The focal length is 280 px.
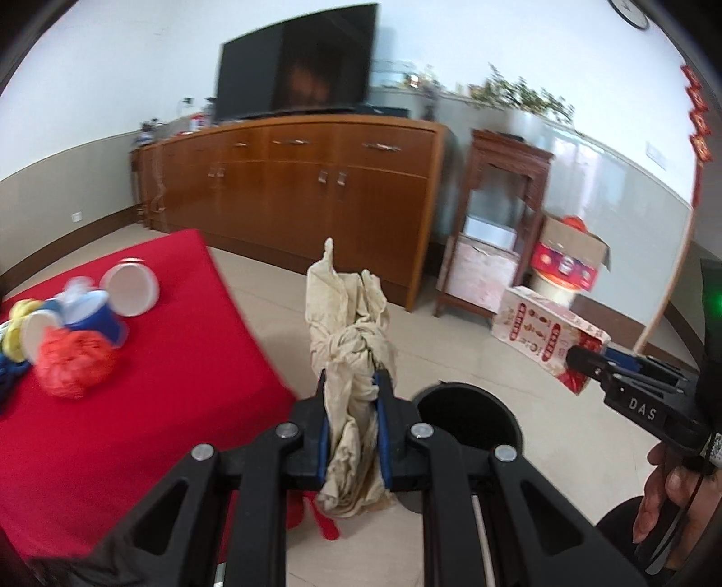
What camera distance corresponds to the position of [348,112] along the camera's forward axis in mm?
1121

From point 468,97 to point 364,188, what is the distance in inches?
28.90

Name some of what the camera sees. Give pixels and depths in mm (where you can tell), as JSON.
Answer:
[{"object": "white cup", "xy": [131, 294], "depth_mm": 261}, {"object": "crumpled beige paper bag", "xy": [350, 334], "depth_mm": 124}, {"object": "red cloth", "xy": [135, 407], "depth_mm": 172}, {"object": "red plastic bag", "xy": [71, 364]}, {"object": "blue paper bowl", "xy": [96, 317]}, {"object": "black trash bin", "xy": [469, 416], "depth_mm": 533}]

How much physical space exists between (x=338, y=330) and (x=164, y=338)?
0.756ft

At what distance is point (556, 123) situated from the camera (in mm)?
808

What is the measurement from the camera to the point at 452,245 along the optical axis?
99.0 cm

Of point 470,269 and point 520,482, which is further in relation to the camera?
point 470,269

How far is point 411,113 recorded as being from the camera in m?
1.10

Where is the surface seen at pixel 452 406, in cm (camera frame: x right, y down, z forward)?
(21.3, 21.2, 53.9)

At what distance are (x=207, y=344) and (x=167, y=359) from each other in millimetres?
47

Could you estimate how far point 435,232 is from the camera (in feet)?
4.06

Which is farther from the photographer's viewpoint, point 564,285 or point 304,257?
point 304,257

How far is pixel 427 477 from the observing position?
63mm

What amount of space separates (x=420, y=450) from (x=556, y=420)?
0.98m

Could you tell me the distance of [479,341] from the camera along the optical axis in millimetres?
1032

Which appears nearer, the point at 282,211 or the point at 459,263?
the point at 459,263

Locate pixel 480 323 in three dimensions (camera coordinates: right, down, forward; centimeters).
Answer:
(57.0, 7.2, 114.3)

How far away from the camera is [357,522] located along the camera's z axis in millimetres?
460
